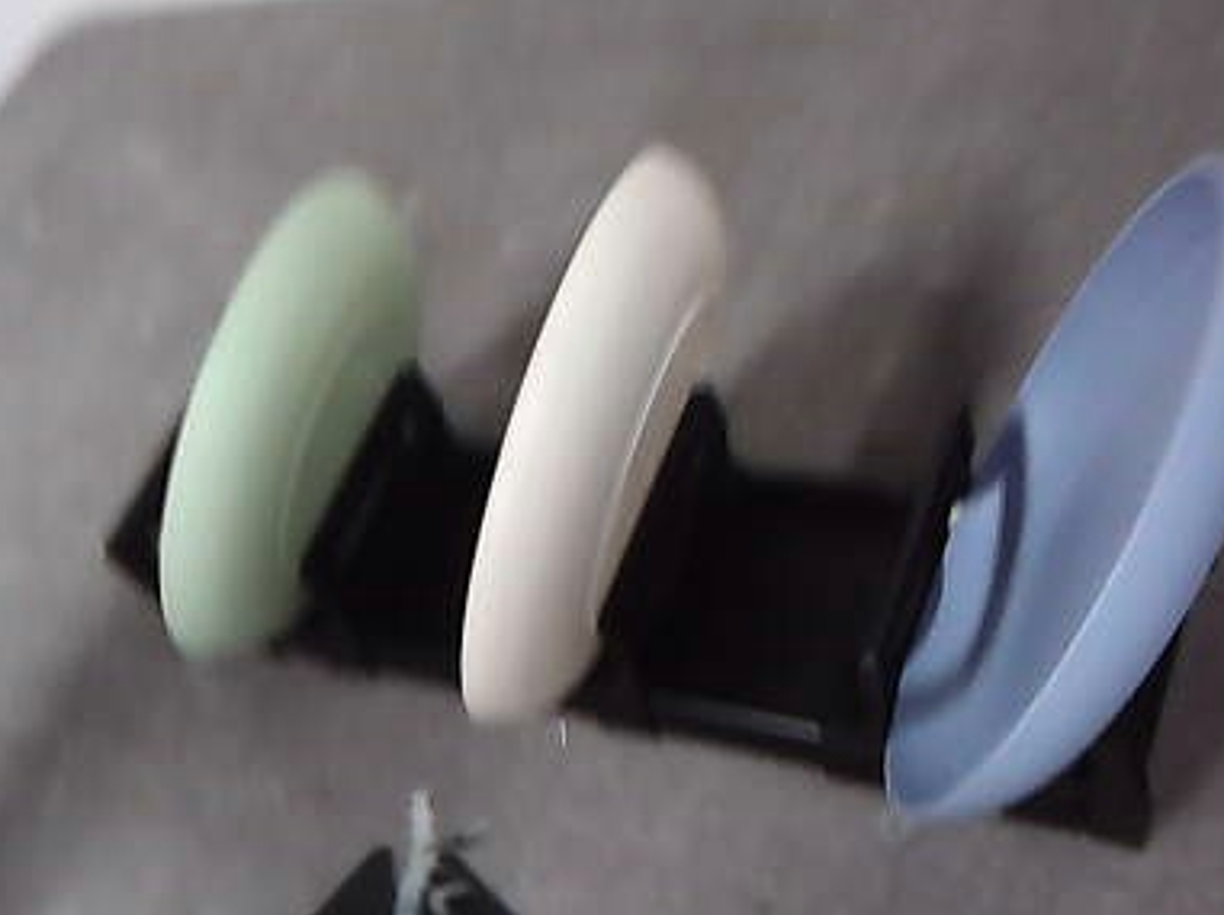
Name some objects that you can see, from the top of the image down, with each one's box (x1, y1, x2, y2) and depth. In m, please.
- white plate: [459, 144, 726, 719]; 0.413 m
- green plate: [161, 170, 418, 658]; 0.507 m

